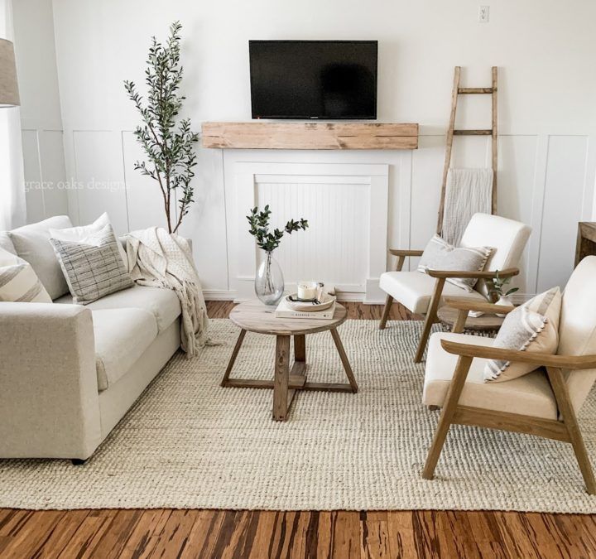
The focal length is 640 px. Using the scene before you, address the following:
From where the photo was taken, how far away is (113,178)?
500 cm

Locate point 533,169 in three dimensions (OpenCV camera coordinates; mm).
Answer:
(1727, -807, 4691)

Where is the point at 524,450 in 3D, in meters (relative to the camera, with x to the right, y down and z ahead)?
(0.95, 0.72, 2.68)

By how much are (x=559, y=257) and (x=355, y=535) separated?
3.37 meters

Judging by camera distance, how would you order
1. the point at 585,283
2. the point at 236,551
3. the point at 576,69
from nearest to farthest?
the point at 236,551 → the point at 585,283 → the point at 576,69

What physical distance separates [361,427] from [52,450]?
1.30 m

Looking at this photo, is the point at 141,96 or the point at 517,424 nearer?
the point at 517,424

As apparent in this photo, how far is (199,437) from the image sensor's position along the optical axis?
9.15 ft

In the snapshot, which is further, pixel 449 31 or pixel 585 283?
pixel 449 31

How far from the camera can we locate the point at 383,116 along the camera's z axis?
4.70 meters

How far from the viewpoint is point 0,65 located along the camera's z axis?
2932 millimetres

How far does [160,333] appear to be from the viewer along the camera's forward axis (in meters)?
3.40

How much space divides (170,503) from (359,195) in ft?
10.1

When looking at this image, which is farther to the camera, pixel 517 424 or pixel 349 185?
pixel 349 185

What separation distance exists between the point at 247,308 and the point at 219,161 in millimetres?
1940

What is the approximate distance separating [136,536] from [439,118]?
3610 millimetres

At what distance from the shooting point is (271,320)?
10.1 ft

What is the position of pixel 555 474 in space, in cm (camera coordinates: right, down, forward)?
(101, 76, 250)

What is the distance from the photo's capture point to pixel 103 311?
3137 mm

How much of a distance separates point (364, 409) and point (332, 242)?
208cm

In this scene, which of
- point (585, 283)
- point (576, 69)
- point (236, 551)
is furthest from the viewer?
point (576, 69)

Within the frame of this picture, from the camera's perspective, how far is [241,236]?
16.3ft

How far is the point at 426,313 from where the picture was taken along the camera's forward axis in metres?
3.65
